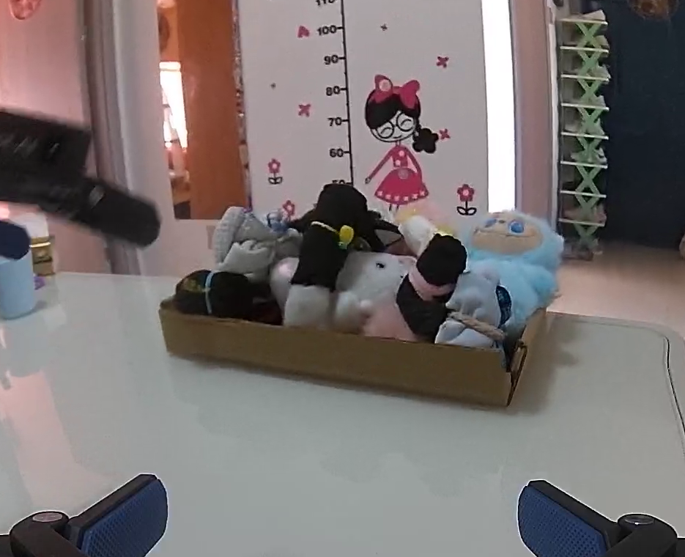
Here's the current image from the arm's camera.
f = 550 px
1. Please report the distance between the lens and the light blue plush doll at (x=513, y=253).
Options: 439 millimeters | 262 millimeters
439 millimeters
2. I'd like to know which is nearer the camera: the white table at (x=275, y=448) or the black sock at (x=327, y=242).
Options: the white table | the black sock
the white table
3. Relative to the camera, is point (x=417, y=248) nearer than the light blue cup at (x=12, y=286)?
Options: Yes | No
Yes
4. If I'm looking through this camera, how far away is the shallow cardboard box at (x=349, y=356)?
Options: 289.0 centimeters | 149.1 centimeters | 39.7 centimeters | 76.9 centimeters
39.7 centimeters
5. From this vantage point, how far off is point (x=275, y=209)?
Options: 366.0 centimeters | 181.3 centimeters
181.3 centimeters
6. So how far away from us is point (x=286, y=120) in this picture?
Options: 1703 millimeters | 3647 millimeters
1703 millimeters
